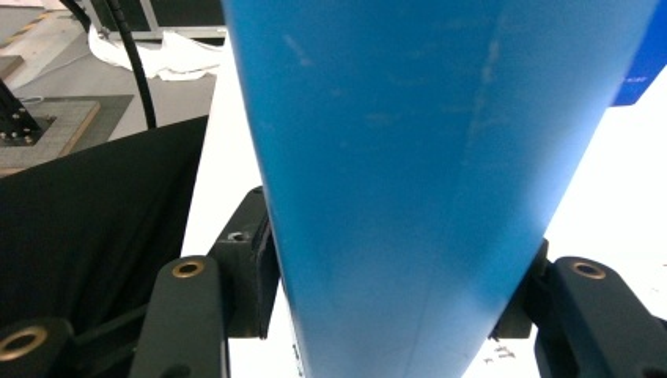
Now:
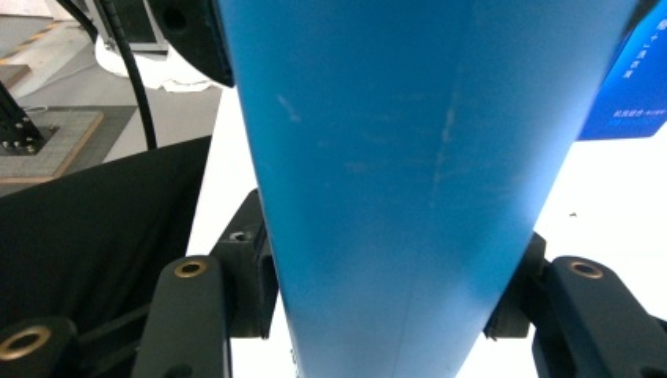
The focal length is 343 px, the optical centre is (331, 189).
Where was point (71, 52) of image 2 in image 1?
[64, 42]
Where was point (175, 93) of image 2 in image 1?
[171, 82]
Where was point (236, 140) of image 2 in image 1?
[233, 113]
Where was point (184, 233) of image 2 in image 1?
[185, 208]
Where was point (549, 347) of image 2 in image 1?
on the gripper
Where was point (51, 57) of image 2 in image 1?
[44, 48]
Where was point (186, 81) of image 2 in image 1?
[182, 69]
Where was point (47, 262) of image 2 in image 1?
[55, 234]
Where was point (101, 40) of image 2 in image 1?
[94, 29]
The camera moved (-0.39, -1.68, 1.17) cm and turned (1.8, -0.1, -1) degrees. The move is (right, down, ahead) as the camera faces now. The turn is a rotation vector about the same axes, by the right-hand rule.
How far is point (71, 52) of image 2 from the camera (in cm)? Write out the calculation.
Same point in image 1: (64, 42)
Lens distortion: small
Without the rotation = (64, 42) rotated by (-1.8, 0.1, 1) degrees = (71, 50)
Disparity in y = 50 - 52 = -2 px, too small to triangulate
Depth ≈ 208.2 cm
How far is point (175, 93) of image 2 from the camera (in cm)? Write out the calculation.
Same point in image 1: (171, 82)
Lens distortion: small
Without the rotation = (171, 82) rotated by (-1.8, 0.1, 1) degrees = (175, 91)
Disparity in y = 91 - 93 = -2 px, too small to triangulate
Depth ≈ 182.9 cm
